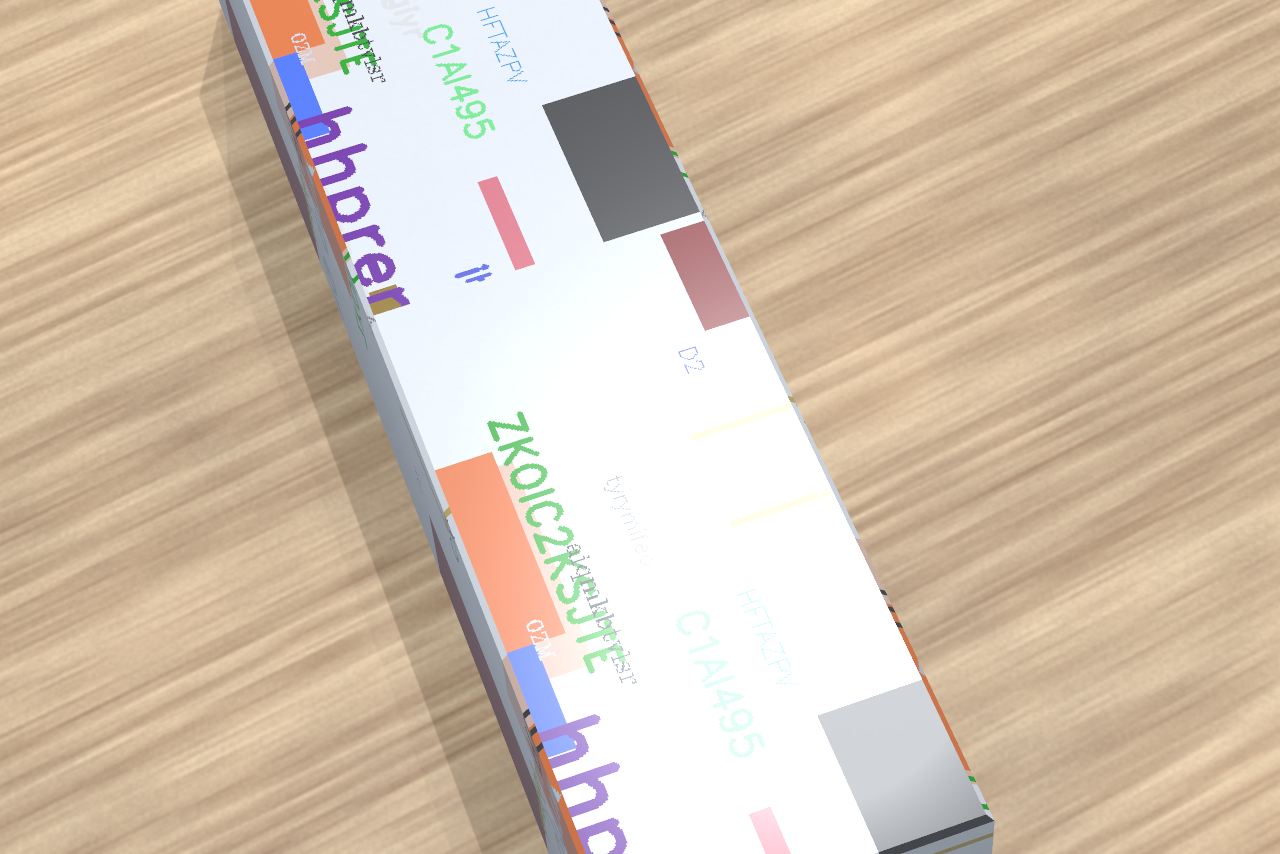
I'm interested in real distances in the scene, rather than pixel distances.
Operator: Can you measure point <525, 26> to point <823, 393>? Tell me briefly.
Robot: About 6.8 cm.
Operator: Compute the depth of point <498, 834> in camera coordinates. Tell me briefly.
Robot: Roughly 44.5 cm from the viewpoint.
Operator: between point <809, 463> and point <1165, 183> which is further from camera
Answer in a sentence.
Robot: Point <1165, 183> is further.
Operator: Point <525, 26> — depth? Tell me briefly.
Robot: Around 47.7 cm.
